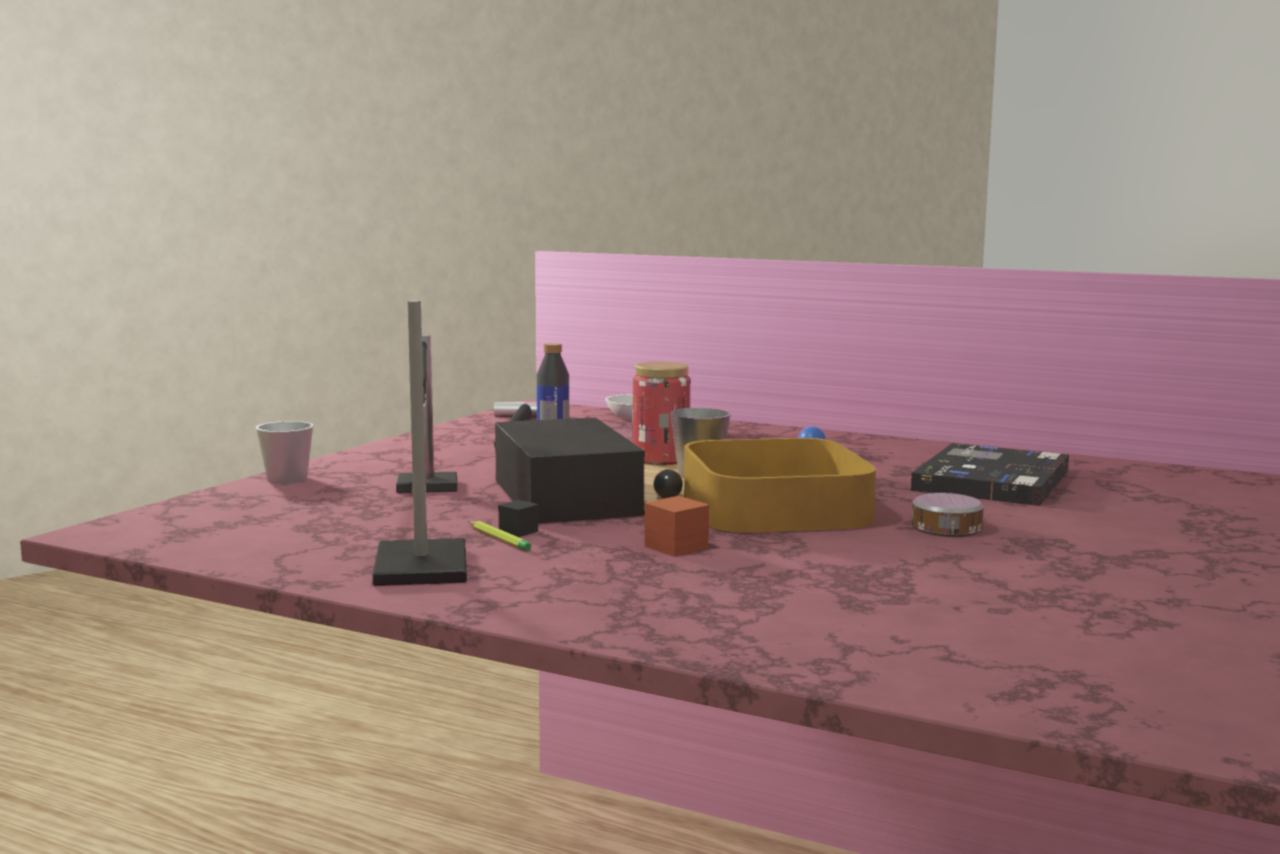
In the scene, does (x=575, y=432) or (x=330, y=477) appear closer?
(x=575, y=432)

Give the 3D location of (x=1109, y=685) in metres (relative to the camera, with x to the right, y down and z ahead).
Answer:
(0.398, 0.219, 1.074)

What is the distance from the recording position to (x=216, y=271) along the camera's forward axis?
4.156 metres

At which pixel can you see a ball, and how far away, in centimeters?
[668,483], 165.8 centimeters

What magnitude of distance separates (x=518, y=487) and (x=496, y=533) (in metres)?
0.138

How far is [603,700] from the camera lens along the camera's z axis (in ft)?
8.351

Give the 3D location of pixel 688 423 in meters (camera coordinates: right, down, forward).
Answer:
(0.067, -0.005, 1.763)

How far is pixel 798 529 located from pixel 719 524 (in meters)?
0.096

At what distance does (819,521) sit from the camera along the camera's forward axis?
1.535 m

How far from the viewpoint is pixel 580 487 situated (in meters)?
1.564

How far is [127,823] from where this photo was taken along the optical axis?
95.60 inches

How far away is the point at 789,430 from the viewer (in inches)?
85.00

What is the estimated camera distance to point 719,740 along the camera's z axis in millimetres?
2438

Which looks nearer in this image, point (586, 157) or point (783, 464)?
point (783, 464)

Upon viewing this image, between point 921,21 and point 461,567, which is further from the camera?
point 921,21

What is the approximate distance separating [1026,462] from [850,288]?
502mm

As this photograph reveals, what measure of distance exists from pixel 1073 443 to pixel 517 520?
1007 mm

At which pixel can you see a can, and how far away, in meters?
(947, 514), 1.510 meters

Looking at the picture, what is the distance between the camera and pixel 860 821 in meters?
2.329
